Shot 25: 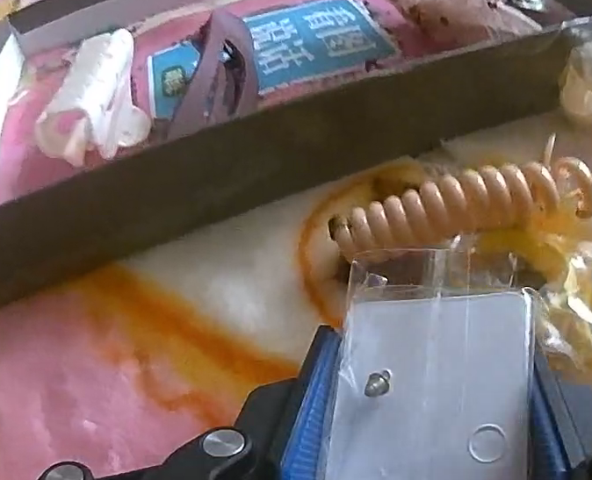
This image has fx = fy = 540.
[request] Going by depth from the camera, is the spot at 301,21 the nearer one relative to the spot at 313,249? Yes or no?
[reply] No.
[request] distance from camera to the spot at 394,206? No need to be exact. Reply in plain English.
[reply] Roughly 15cm from the viewpoint.
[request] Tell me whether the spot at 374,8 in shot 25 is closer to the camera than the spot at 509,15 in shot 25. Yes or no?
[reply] No.
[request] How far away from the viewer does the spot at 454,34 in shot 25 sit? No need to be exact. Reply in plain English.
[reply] I'd say 22cm.
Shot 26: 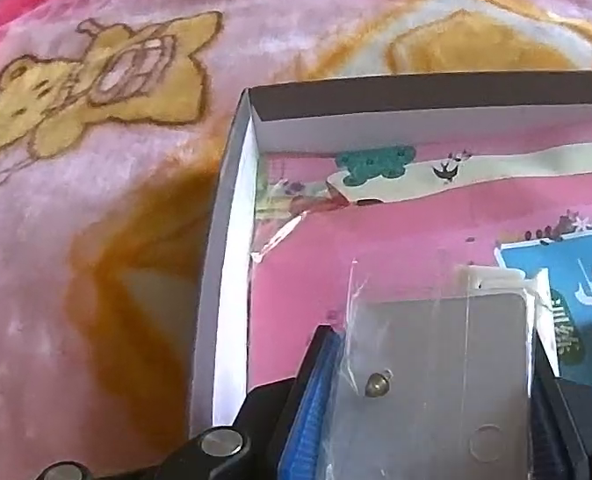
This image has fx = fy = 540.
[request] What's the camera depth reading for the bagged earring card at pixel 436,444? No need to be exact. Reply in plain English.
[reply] The camera is 9cm from the bagged earring card at pixel 436,444.
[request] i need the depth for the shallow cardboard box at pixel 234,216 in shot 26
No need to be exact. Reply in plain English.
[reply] It's about 20cm away.
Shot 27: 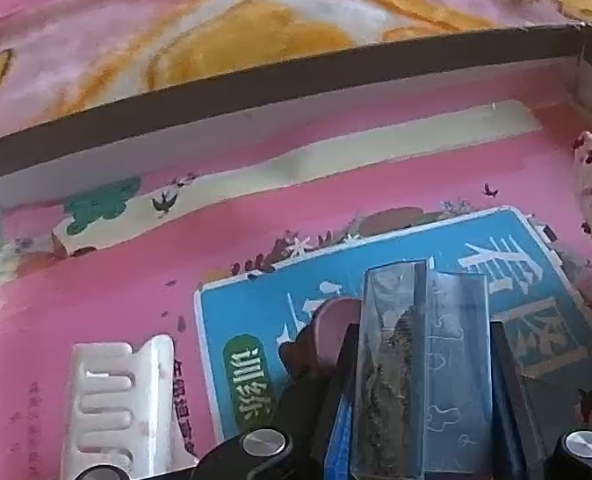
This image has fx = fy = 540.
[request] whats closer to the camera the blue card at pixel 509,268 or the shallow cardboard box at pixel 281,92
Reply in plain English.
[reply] The blue card is closer.
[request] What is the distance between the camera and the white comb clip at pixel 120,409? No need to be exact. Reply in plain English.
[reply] About 12cm.
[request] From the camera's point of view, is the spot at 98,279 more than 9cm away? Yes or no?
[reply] Yes.
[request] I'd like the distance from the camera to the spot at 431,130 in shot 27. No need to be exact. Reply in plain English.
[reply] 23cm, roughly.
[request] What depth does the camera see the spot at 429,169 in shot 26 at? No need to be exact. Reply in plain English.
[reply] The camera is 24cm from the spot at 429,169 in shot 26.
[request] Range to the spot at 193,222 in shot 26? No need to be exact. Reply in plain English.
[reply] Approximately 23cm.
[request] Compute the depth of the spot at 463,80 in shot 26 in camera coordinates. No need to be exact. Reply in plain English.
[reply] Approximately 23cm.
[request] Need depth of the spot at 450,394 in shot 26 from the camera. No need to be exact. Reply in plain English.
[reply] 10cm.
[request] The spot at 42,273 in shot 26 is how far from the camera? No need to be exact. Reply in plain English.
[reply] Looks like 22cm.
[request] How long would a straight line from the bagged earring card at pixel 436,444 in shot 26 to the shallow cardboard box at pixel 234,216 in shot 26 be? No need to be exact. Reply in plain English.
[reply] Approximately 12cm.
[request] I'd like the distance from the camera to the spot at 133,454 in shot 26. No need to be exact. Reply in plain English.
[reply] The camera is 16cm from the spot at 133,454 in shot 26.
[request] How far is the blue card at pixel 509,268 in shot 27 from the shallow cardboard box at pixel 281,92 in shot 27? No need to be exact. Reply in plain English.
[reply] I get 12cm.
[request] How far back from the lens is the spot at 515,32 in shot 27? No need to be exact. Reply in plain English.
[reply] Around 22cm.
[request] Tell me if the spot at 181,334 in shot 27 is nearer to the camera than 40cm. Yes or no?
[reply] Yes.
